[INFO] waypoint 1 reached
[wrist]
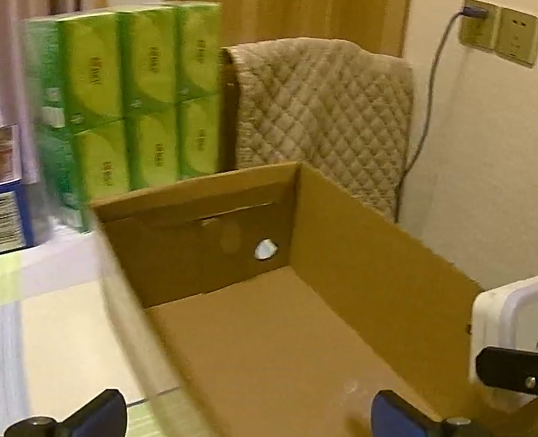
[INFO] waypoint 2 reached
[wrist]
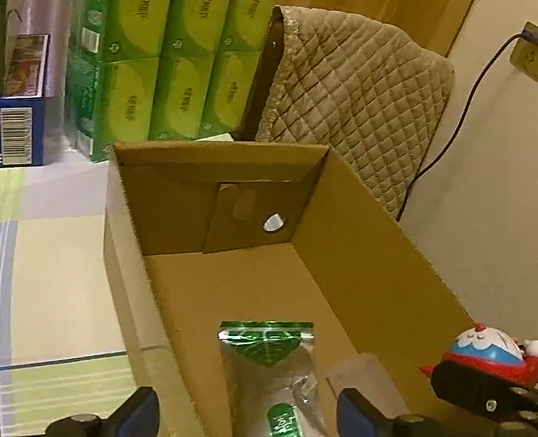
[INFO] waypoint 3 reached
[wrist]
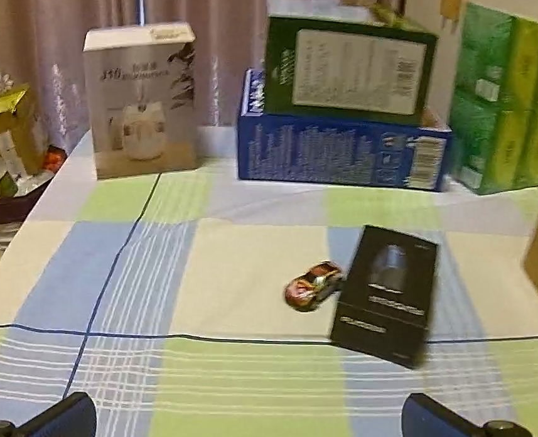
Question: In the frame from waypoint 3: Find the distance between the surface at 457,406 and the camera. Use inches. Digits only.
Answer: 13.1

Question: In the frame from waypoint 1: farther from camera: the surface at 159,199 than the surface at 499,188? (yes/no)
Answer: No.

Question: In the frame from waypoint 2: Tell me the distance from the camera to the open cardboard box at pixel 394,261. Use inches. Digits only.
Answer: 15.1

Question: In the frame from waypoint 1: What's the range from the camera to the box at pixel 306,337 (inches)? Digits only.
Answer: 17.2

